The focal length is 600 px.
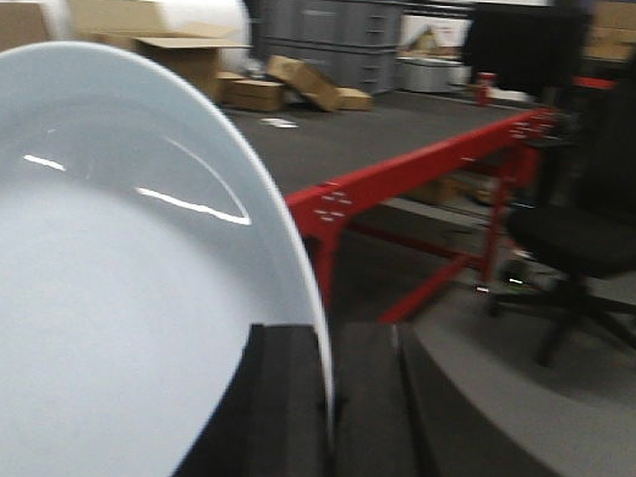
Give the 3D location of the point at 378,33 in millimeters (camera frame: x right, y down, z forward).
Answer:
(266, -901, 2610)

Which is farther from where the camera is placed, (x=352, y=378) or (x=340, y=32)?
(x=340, y=32)

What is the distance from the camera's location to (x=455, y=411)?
0.089m

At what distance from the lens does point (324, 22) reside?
8.481 feet

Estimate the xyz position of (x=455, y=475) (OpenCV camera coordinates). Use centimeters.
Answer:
(1.6, 2.8, 7.3)

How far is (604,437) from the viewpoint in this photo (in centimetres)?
176.6

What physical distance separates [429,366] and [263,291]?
6.7 centimetres

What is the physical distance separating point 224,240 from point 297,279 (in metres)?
0.032

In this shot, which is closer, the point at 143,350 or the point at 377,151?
the point at 143,350

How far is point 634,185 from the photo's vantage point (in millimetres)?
2101

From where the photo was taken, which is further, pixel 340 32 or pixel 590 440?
pixel 340 32

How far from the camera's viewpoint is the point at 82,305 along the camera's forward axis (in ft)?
0.597

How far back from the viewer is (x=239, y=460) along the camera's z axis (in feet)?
0.267

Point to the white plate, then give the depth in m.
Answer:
(94, 295), 0.182 m

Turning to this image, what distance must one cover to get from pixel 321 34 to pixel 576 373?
5.512ft

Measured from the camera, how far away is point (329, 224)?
1011mm

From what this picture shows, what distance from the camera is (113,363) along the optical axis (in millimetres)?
176

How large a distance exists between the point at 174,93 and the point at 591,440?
1.880 metres
